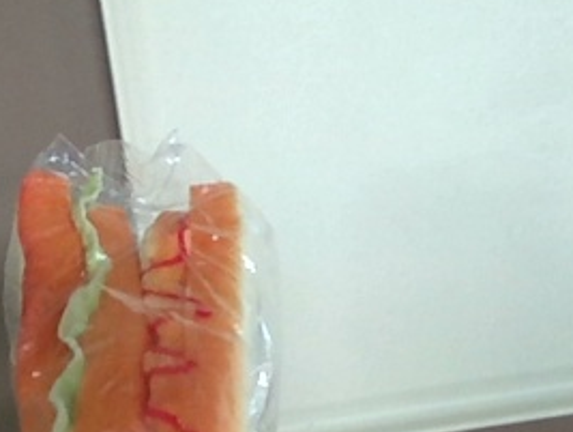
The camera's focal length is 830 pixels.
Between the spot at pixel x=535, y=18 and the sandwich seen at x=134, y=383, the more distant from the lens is the spot at pixel x=535, y=18.
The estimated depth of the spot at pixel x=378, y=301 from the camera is 38.8 centimetres.
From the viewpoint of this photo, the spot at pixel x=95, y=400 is 13.3 centimetres away.
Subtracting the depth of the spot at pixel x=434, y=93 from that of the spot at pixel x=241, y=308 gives -22.6 centimetres.
